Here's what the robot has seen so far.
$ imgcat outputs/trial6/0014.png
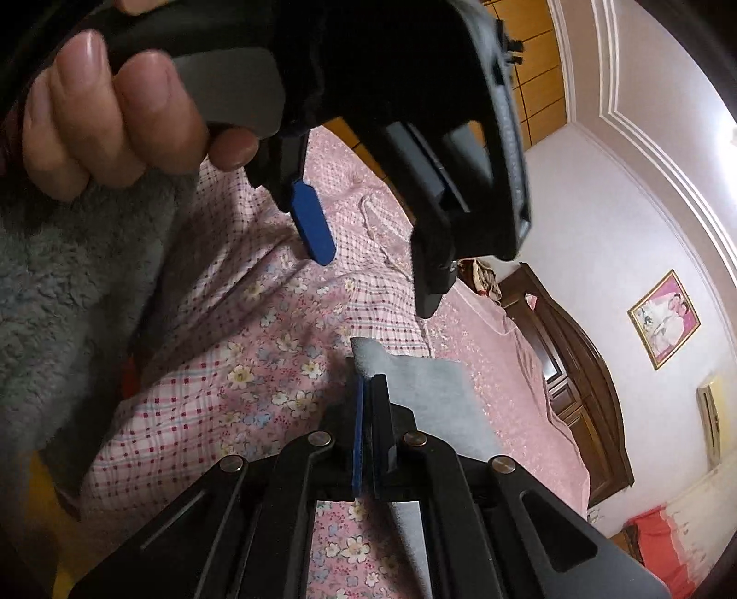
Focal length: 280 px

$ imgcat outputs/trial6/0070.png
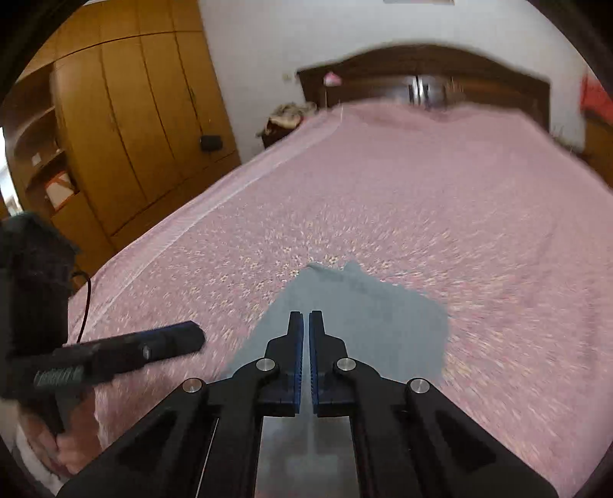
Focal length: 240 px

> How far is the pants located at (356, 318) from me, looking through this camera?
Approximately 9.8 in
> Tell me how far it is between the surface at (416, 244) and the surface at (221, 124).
Approximately 113.1 in
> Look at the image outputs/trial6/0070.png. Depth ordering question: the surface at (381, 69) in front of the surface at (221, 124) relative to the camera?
Yep
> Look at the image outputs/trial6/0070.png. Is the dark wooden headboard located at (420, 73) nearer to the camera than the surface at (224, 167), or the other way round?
The dark wooden headboard located at (420, 73)
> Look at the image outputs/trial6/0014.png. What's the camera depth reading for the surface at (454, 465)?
Approximately 2.6 in
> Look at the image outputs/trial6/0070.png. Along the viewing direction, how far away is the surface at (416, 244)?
Approximately 12.7 in
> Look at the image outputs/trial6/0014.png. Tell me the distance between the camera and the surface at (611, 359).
Approximately 72.2 in
